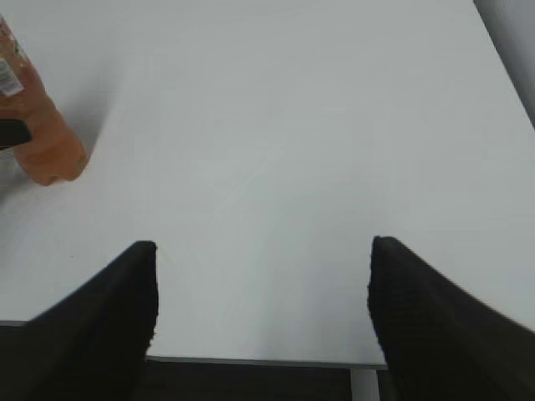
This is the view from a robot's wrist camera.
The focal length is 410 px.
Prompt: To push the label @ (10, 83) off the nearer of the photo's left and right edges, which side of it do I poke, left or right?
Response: right

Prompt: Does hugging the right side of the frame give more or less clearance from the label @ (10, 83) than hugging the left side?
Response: more

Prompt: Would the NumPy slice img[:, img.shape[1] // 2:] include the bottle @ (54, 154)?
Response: no

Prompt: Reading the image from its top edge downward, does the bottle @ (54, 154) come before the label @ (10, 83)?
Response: no

